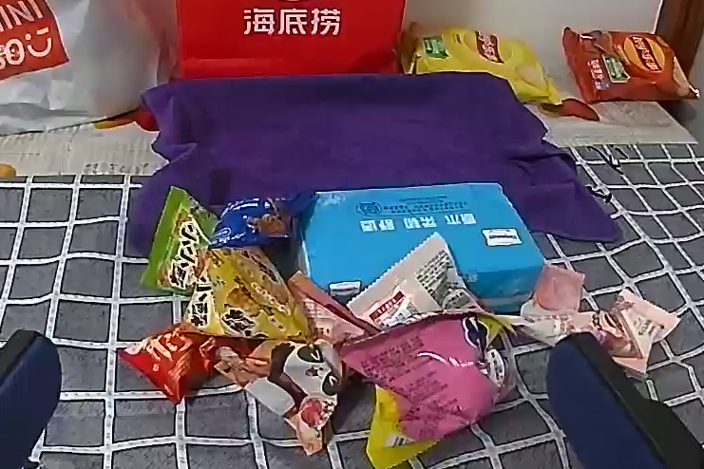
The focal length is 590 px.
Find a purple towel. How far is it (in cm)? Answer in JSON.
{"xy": [364, 138], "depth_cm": 55.4}
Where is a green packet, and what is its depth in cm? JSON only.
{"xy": [179, 242], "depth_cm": 37.6}
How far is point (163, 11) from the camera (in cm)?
63.5
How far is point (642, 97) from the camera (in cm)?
67.9
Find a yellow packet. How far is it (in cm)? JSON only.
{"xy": [250, 294], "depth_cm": 28.6}
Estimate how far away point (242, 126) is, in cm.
55.5
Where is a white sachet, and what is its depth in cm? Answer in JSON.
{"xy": [411, 285], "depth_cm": 33.3}
